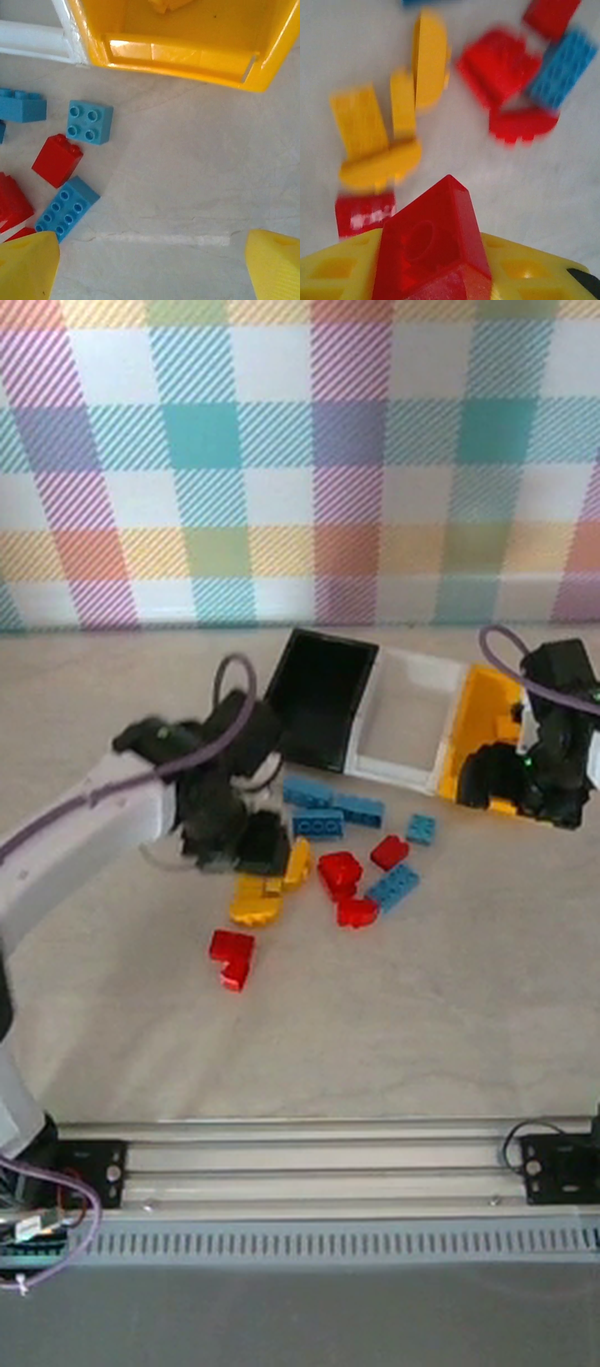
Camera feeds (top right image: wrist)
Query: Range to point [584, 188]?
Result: 27.7 centimetres from the camera.
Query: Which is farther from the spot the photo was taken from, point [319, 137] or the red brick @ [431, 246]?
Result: Point [319, 137], it's more distant.
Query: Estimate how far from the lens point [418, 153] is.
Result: Maybe 17.8 centimetres.
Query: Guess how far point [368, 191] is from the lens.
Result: I'd estimate 20.3 centimetres.
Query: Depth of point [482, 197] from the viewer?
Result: Close to 24.2 centimetres.
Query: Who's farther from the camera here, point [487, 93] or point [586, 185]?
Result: It's point [586, 185].
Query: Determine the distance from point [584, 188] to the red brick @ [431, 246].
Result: Around 26.0 centimetres.
